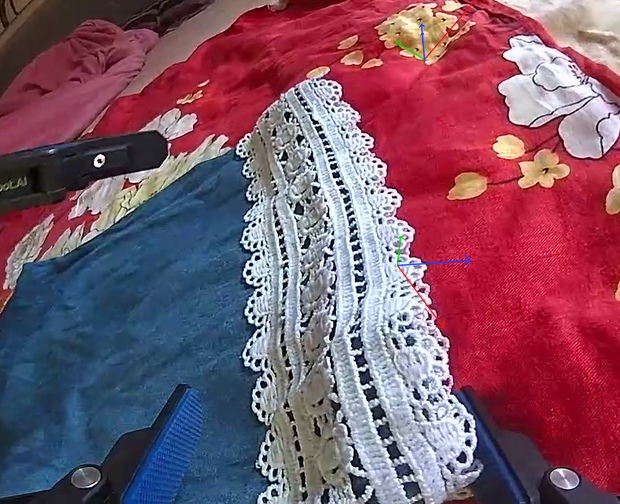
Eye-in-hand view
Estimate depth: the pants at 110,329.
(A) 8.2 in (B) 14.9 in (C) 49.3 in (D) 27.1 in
(A) 8.2 in
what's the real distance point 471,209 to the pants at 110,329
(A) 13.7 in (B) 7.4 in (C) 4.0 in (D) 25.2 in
(B) 7.4 in
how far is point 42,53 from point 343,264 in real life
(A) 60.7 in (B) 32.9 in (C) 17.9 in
(A) 60.7 in
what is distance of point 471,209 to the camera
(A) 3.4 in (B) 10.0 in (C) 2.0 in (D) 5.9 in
(D) 5.9 in
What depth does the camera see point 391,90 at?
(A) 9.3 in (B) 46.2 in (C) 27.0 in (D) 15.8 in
(A) 9.3 in
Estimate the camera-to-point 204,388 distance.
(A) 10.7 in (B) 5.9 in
(B) 5.9 in
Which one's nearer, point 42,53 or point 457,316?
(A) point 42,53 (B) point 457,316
(B) point 457,316
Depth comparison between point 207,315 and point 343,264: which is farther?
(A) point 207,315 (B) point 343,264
(A) point 207,315
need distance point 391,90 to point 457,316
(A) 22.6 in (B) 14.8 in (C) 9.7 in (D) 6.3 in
(D) 6.3 in
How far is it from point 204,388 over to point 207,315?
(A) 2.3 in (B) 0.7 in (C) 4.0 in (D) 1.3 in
(D) 1.3 in
